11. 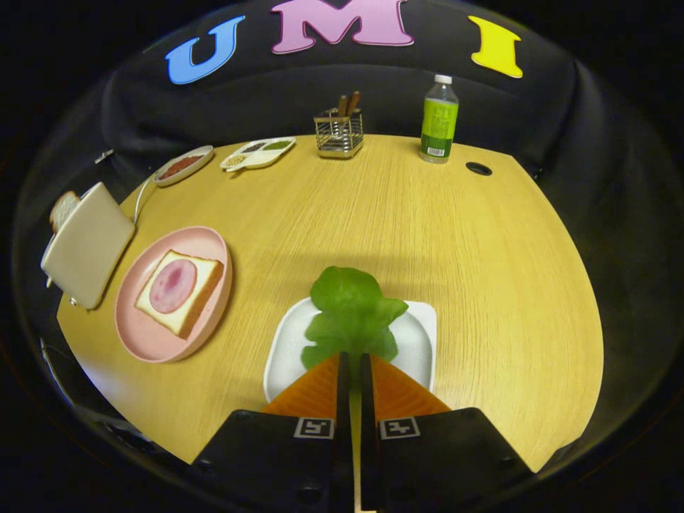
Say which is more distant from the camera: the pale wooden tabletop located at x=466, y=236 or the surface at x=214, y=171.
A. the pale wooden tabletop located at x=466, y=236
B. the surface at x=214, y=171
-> B
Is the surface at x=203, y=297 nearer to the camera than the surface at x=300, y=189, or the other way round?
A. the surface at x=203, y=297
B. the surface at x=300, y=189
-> A
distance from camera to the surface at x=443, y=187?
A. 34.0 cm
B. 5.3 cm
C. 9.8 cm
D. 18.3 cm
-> A
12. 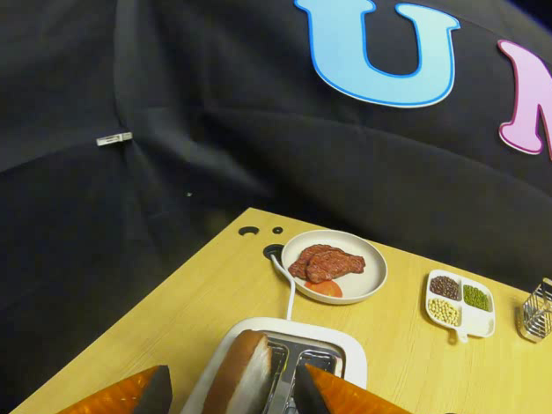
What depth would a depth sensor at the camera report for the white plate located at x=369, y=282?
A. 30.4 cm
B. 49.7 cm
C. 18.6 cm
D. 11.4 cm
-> B
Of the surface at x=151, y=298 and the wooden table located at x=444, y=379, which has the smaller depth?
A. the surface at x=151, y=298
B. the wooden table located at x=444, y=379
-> B
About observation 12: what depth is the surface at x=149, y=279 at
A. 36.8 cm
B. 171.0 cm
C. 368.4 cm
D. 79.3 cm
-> D
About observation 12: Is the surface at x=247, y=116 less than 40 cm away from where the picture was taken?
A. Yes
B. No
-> B
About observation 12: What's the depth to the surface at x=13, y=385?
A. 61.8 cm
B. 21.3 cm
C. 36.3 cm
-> C
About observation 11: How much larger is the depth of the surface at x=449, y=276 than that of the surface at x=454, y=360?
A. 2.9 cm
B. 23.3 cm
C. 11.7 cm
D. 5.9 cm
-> D
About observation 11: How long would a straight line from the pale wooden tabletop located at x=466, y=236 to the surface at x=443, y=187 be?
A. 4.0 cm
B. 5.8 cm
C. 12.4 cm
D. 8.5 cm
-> C
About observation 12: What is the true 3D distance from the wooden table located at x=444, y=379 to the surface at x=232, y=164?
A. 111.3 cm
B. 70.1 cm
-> B
